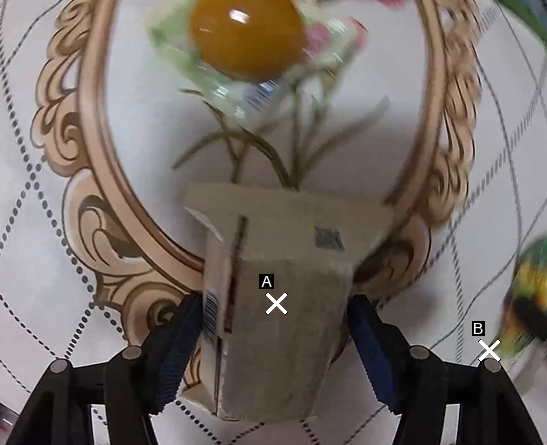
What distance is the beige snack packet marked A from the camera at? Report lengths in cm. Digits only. 8.8
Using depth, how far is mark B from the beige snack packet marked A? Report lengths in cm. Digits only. 15.3
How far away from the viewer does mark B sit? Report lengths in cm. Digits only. 11.8
